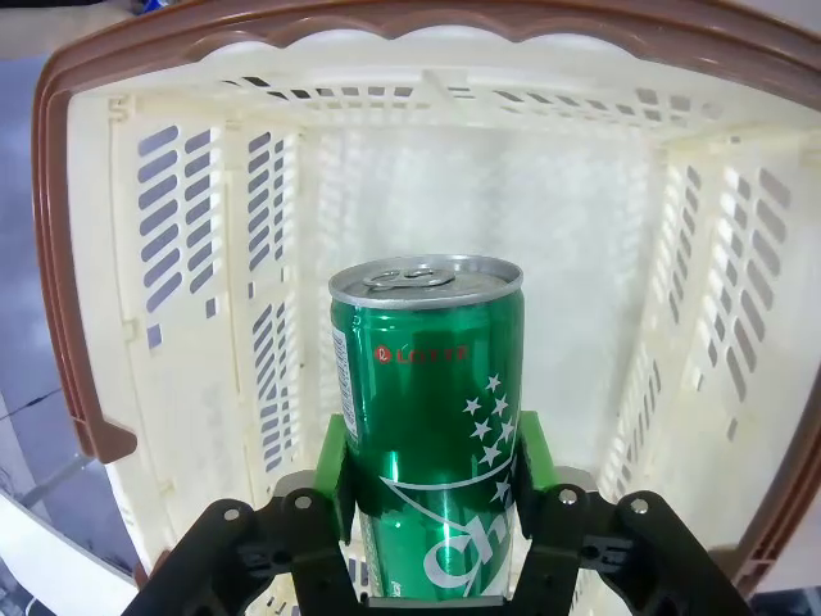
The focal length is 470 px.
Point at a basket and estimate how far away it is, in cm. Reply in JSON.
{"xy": [235, 150], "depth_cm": 22.1}
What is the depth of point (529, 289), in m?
0.289
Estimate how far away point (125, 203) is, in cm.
15.3
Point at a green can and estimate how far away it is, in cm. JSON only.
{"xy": [429, 327], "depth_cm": 10.4}
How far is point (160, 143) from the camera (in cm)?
16.7
